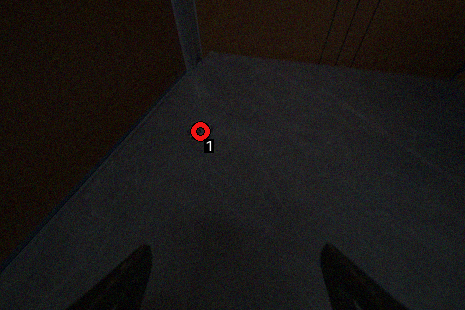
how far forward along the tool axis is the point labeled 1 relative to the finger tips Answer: About 0.212m
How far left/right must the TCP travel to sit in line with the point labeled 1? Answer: Left: 0.056m
